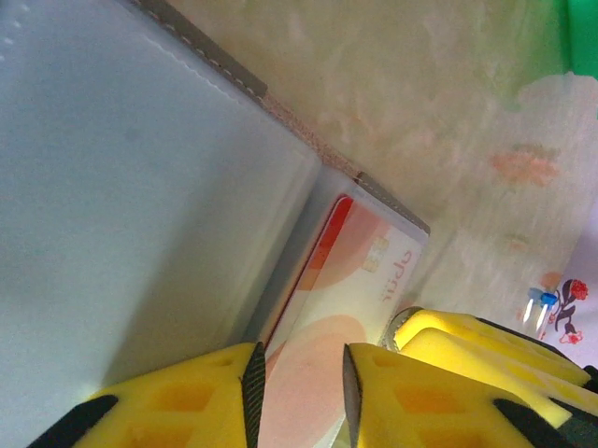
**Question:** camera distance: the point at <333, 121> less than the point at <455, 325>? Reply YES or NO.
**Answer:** YES.

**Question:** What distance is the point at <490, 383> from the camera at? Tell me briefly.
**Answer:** Approximately 96 millimetres.

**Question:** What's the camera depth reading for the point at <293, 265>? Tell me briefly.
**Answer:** 90 millimetres or so.

